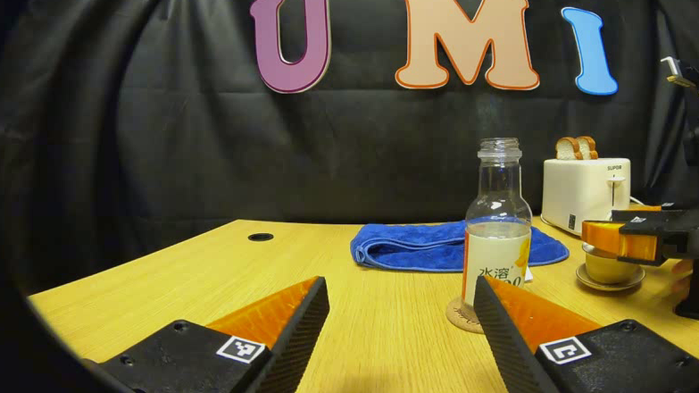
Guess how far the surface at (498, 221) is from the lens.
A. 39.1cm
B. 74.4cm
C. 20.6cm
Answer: C.
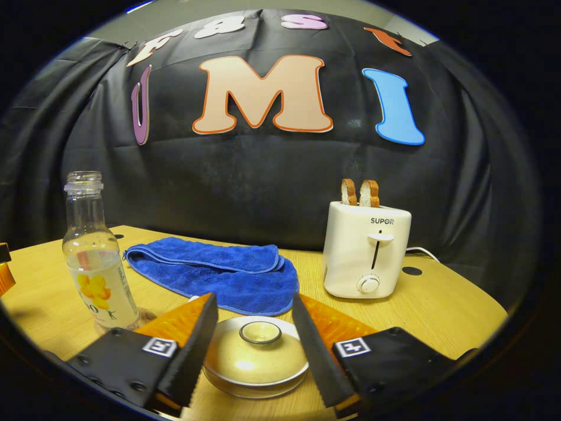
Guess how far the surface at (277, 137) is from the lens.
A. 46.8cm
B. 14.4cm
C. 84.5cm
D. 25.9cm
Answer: A.
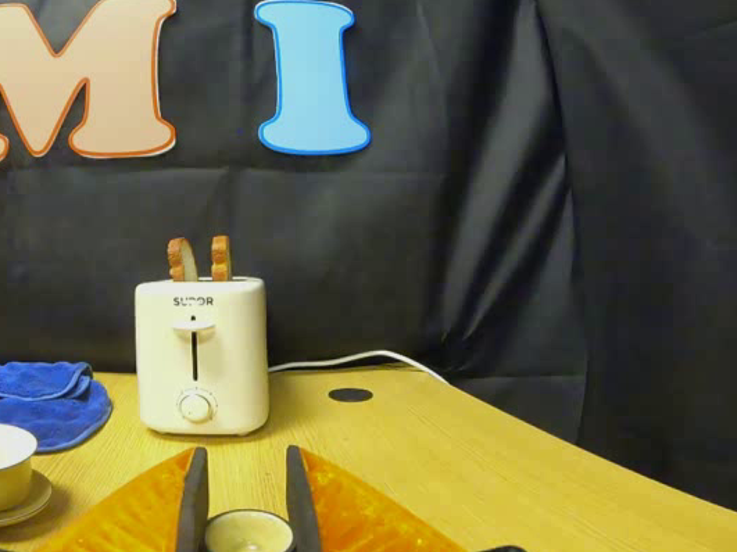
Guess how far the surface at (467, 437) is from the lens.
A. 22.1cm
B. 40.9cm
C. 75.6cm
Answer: B.
